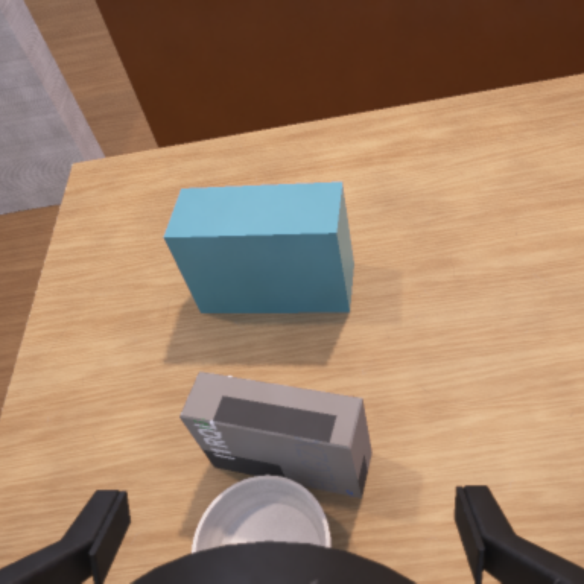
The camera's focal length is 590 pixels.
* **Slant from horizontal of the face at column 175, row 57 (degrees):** 90
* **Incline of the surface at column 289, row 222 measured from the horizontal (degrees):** 0
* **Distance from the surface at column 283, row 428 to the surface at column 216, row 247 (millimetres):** 108
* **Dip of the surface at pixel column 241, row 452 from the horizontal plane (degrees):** 90
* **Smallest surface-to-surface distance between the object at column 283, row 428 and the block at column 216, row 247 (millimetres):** 71
